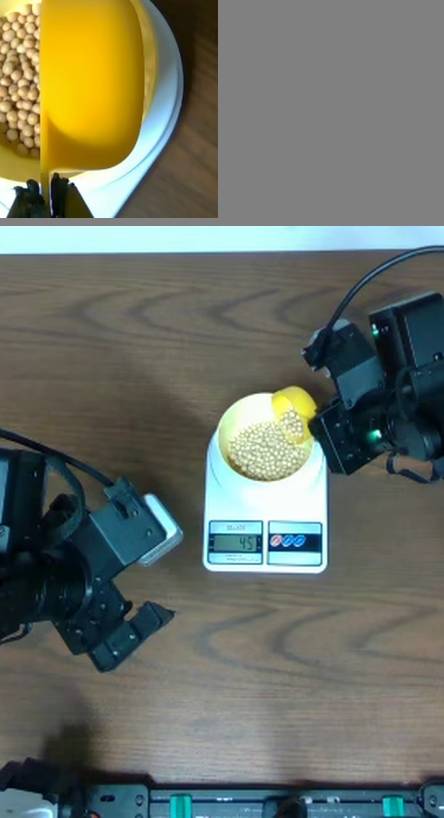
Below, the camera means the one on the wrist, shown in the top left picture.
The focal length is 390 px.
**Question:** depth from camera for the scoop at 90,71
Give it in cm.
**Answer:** It's roughly 10.2 centimetres from the lens.

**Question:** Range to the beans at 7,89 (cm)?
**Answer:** About 21.8 centimetres from the camera.

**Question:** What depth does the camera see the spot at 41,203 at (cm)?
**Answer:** I'd say 8.2 centimetres.

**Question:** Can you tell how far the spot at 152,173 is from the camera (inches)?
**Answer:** Roughly 10.4 inches.

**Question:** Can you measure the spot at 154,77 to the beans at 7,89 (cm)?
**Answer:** I get 8.6 centimetres.

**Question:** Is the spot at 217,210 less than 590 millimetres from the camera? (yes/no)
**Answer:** Yes

